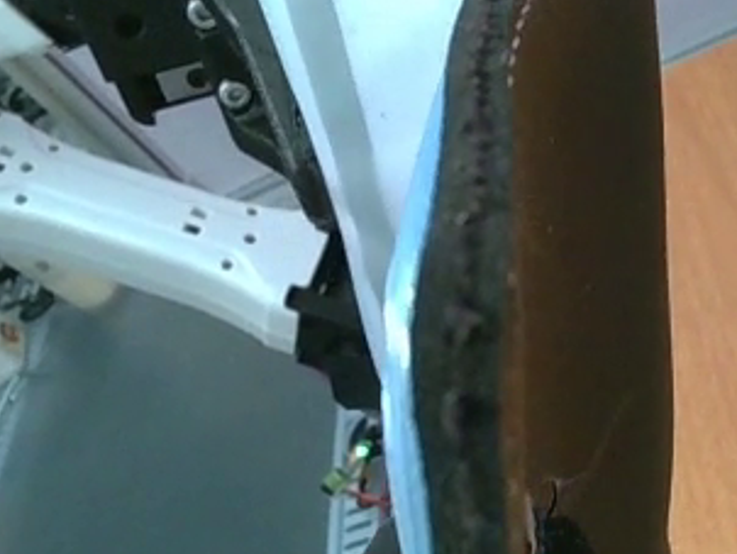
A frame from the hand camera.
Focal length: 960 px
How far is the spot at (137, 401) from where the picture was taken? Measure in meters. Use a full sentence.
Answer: The distance between the lens and the spot at (137, 401) is 0.778 metres.
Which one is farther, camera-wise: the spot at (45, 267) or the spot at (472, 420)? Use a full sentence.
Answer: Of the two, the spot at (45, 267) and the spot at (472, 420), the farther is the spot at (45, 267).
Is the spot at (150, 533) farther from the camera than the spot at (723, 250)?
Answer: yep
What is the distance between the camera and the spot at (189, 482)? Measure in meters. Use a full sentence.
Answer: The camera is separated from the spot at (189, 482) by 0.690 metres.
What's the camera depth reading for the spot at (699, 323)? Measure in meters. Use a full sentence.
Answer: The spot at (699, 323) has a depth from the camera of 0.531 metres.
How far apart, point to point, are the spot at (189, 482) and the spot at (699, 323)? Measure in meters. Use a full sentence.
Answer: In the real scene, the spot at (189, 482) and the spot at (699, 323) are separated by 0.367 metres, point to point.
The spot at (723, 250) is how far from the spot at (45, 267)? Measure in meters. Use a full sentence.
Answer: Measured in 3D, the distance from the spot at (45, 267) to the spot at (723, 250) is 0.566 metres.
